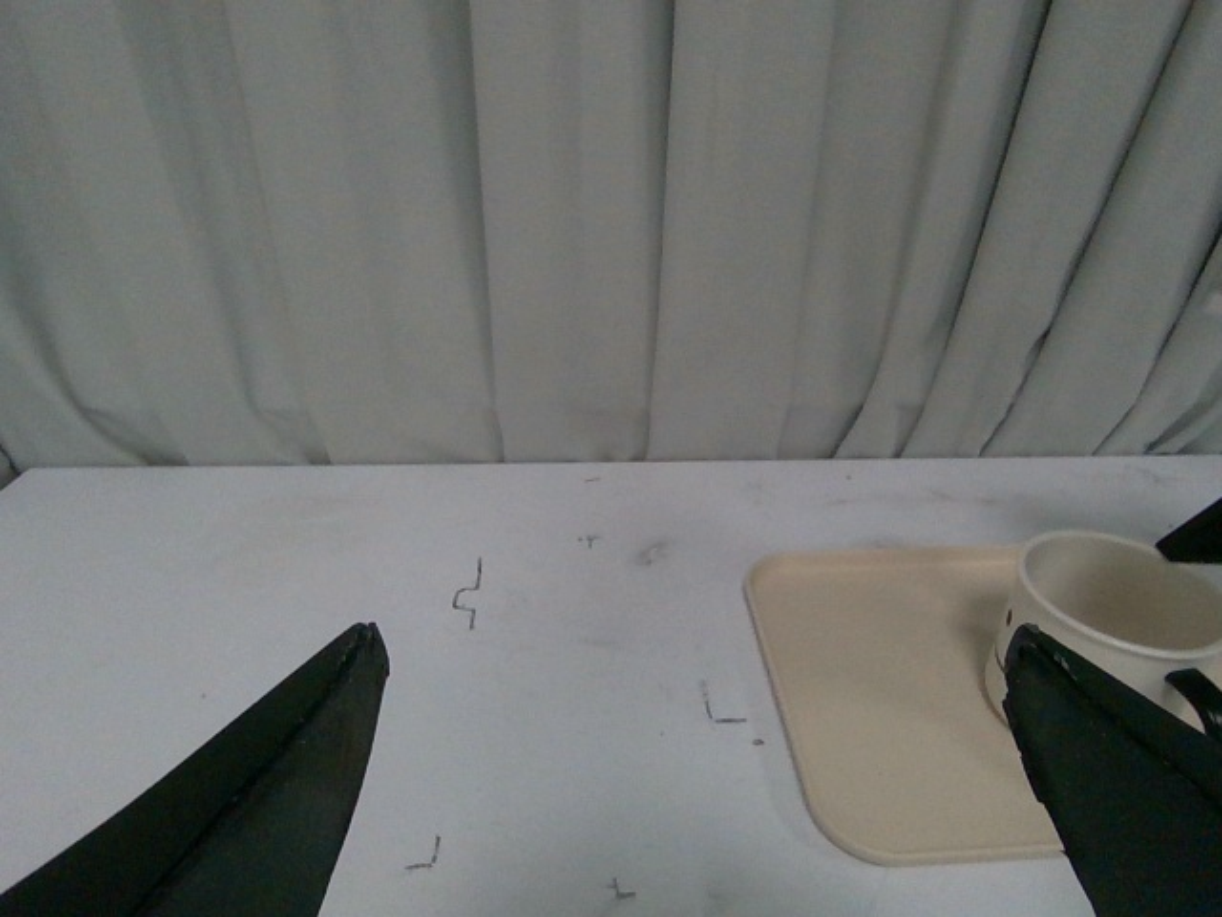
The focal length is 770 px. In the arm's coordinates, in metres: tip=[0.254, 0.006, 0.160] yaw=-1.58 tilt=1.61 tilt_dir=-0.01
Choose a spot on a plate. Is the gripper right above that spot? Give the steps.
Plate: pixel (879, 669)
Where the gripper would land: below the picture
Gap right in the picture ~ 0.151 m
Gap up in the picture ~ 0.250 m
Picture right, in the arm's axes = (cos(yaw), sin(yaw)) = (cos(-1.58), sin(-1.58)) = (-0.009, -1.000)
Picture up, in the arm's axes = (-sin(yaw), cos(yaw)) = (1.000, -0.009)
Move = gap right * picture right + gap up * picture up = 0.151 * (-0.009, -1.000) + 0.250 * (1.000, -0.009) = (0.249, -0.153) m
Target = tip + move = (0.254, 0.006) + (0.249, -0.153) = (0.503, -0.147) m
Length of the move = sqrt(0.249**2 + (-0.153)**2) = 0.292 m
Lined up (within 0.02 m)? 0.292 >= 0.02, so no
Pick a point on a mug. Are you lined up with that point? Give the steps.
Mug: pixel (1116, 604)
Where the gripper would land: below the picture
Gap right in the picture ~ 0.262 m
Gap up in the picture ~ 0.238 m
Picture right, in the arm's axes = (cos(yaw), sin(yaw)) = (cos(-1.58), sin(-1.58)) = (-0.009, -1.000)
Picture up, in the arm's axes = (-sin(yaw), cos(yaw)) = (1.000, -0.009)
Move = gap right * picture right + gap up * picture up = 0.262 * (-0.009, -1.000) + 0.238 * (1.000, -0.009) = (0.236, -0.264) m
Target = tip + move = (0.254, 0.006) + (0.236, -0.264) = (0.490, -0.258) m
Length of the move = sqrt(0.236**2 + (-0.264)**2) = 0.354 m
Lined up (within 0.02 m)? 0.354 >= 0.02, so no
